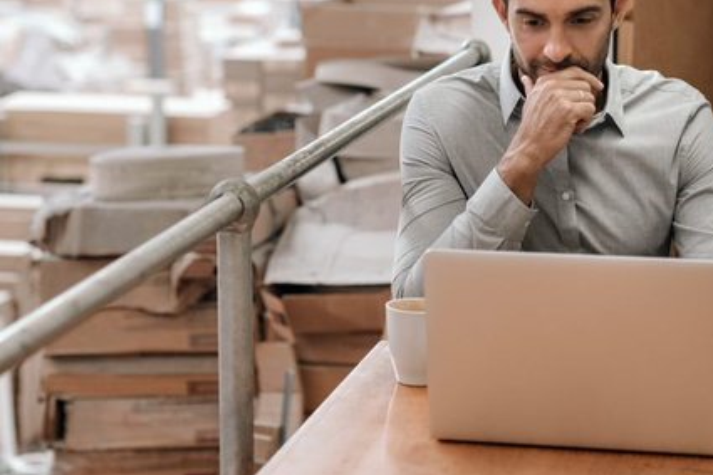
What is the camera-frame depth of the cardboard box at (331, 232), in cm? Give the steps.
Opposite edges: (269, 257), (394, 257)
Physical span across the line of sight ≈ 27.4 cm
Span in pixels = 394 − 269 = 125 px
Focal length ≈ 1590 px
Depth = focal length × physical span / span in pixels = 1590 × 27.4 / 125 = 348.5 cm
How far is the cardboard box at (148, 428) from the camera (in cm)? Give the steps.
Opposite edges: (64, 424), (218, 424)
Physical span across the line of sight ≈ 34.4 cm
Span in pixels = 218 − 64 = 154 px
Depth = focal length × physical span / span in pixels = 1590 × 34.4 / 154 = 355.2 cm
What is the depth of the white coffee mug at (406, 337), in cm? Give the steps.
Opposite edges: (405, 298), (408, 387)
Physical span across the line of sight ≈ 9.5 cm
Span in pixels = √((408 − 405)² + (387 − 298)²) = 89 px
Depth = focal length × physical span / span in pixels = 1590 × 9.5 / 89 = 169.7 cm
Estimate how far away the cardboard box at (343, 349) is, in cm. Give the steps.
Opposite edges: (293, 342), (381, 339)
Physical span across the line of sight ≈ 19.2 cm
Span in pixels = √((381 − 293)² + (342 − 339)²) = 88 px
Depth = focal length × physical span / span in pixels = 1590 × 19.2 / 88 = 346.9 cm
